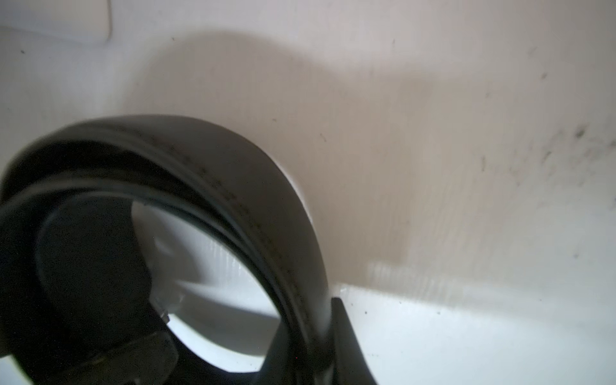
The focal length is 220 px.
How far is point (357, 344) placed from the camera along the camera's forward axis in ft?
0.23

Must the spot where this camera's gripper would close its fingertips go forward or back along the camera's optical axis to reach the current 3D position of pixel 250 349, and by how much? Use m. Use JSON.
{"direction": "forward", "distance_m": 0.038}

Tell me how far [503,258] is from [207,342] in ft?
0.56

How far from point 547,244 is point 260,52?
140 mm

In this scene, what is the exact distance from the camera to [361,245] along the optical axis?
10.7 cm

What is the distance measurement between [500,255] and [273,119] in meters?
0.11

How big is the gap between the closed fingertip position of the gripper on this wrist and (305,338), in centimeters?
3.0

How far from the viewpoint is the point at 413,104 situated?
0.08m

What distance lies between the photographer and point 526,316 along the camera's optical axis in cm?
10.1

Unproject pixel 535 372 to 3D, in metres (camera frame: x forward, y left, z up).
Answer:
(0.108, -0.113, -0.085)

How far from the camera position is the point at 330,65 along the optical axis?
82 millimetres

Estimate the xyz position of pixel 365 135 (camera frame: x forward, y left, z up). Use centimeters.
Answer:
(8.7, -2.3, 2.1)

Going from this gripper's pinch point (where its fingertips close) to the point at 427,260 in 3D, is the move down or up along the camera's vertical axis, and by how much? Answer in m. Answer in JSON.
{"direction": "up", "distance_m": 0.019}

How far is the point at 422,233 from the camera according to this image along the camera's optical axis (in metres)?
0.10

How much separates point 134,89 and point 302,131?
3.02 inches

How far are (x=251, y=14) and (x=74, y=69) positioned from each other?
0.09 metres

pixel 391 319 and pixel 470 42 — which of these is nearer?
pixel 470 42

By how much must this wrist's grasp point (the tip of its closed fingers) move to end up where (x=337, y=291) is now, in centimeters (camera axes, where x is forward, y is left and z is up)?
(2.2, -1.5, 0.0)

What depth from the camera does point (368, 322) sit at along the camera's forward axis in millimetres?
120

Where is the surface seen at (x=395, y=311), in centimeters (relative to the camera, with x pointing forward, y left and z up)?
(11.5, -4.6, -6.0)

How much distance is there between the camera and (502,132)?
3.16 inches

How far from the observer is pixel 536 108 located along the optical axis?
3.05 inches

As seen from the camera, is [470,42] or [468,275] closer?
[470,42]

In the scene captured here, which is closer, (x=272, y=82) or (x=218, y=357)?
(x=272, y=82)

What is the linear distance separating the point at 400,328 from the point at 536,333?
0.06m

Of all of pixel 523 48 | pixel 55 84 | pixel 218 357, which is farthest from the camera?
pixel 218 357

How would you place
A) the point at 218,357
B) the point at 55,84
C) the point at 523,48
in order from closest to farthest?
the point at 523,48
the point at 55,84
the point at 218,357
